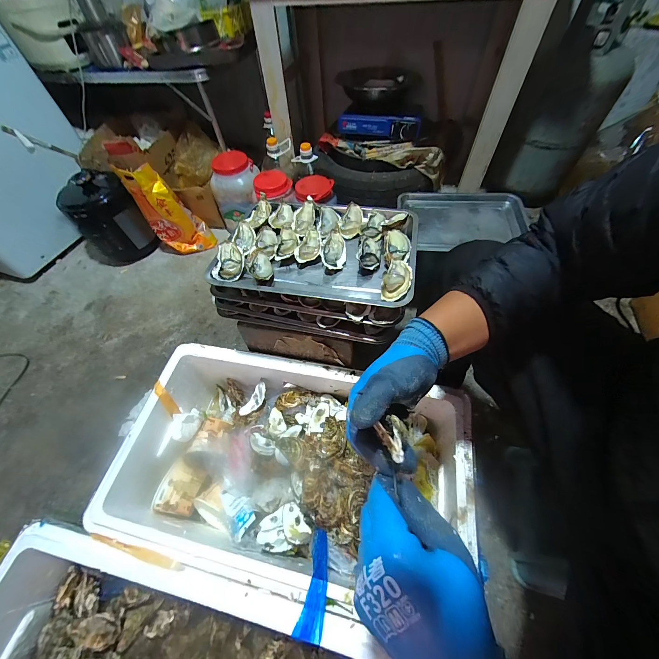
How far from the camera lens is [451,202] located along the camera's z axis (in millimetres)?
947

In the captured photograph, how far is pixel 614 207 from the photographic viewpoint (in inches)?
9.77

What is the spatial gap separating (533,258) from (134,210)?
1476 millimetres

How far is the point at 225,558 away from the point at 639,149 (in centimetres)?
174.3

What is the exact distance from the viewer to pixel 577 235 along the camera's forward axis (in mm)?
288

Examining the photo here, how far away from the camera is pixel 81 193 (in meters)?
1.122

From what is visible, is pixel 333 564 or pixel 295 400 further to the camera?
pixel 295 400

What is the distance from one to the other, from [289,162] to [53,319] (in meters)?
1.185

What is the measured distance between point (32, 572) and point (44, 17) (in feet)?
5.829

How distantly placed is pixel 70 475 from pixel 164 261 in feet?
2.886

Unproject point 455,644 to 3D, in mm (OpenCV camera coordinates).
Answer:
(82, 205, 183)

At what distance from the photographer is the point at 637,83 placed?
1169mm

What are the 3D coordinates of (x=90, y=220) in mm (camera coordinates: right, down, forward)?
(-934, -428, 1093)

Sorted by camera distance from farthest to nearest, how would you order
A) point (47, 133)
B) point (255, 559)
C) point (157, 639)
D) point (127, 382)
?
point (47, 133) > point (127, 382) > point (157, 639) > point (255, 559)

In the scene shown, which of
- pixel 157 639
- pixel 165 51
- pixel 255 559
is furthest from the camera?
pixel 165 51

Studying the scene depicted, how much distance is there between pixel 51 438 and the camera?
84.8cm

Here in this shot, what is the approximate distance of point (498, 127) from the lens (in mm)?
1234

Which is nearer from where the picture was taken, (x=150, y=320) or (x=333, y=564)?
(x=333, y=564)

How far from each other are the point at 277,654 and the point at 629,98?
2.239 metres

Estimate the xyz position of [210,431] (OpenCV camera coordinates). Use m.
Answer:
(-0.290, 0.248, 0.683)

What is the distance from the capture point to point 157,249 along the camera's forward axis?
4.278 feet

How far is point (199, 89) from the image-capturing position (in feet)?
3.669

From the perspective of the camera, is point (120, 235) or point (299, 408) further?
point (120, 235)
